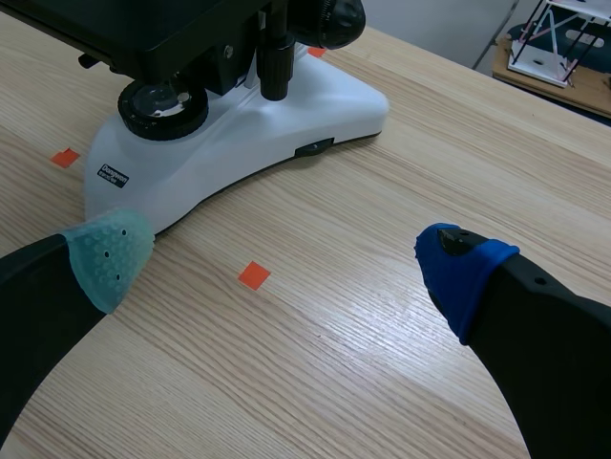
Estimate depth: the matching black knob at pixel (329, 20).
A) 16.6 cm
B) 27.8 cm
B) 27.8 cm
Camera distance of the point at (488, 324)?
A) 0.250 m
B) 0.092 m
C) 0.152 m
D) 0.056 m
B) 0.092 m
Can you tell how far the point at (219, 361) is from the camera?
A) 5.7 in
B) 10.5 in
B) 10.5 in
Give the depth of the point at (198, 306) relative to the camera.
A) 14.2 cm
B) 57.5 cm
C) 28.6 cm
C) 28.6 cm
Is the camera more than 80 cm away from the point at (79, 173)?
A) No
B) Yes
A) No
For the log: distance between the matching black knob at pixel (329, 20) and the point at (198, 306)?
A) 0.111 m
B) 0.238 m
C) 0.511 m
B) 0.238 m
